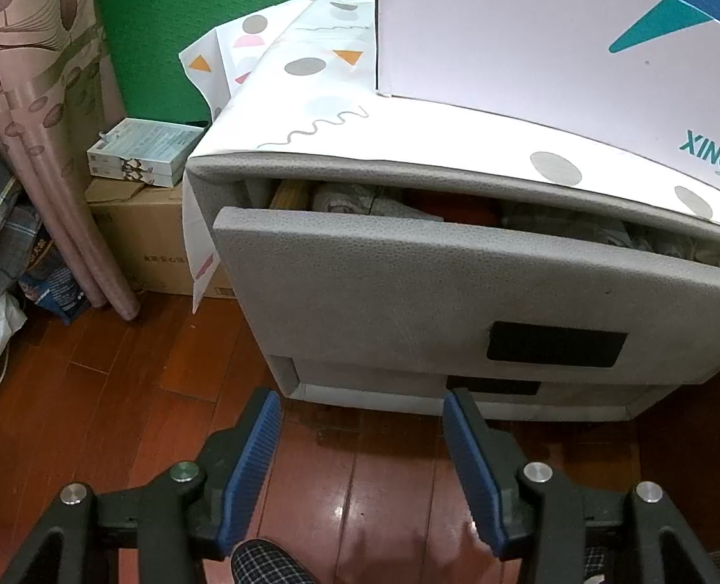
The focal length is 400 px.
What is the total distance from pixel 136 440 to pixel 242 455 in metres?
0.60

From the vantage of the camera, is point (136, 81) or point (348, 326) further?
point (136, 81)

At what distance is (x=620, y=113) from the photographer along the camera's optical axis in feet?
0.61

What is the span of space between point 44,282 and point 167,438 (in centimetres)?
40.4

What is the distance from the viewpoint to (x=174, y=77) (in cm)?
54.1

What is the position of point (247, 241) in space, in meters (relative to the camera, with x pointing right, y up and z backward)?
(-0.064, 0.028, -0.215)

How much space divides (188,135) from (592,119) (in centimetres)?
60.3

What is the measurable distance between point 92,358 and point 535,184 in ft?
2.51

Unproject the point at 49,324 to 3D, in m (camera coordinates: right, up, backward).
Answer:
(-0.678, -0.074, -0.658)

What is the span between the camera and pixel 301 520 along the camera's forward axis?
1.564 feet

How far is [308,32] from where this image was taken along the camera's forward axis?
0.31m

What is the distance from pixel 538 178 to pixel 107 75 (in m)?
0.68

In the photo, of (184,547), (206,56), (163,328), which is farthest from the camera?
(163,328)

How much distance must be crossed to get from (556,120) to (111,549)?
11.09 inches

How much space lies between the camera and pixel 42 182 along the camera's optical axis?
0.37m

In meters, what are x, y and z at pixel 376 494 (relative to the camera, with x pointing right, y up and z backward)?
(0.023, -0.285, -0.499)

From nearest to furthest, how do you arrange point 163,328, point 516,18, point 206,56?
point 516,18
point 206,56
point 163,328

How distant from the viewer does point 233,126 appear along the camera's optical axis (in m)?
0.21

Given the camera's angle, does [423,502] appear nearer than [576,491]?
No

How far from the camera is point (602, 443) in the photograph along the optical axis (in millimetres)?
521

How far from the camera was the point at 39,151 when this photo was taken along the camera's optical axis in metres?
0.33

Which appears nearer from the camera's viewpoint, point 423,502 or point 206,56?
point 206,56

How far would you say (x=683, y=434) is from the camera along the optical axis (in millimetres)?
483
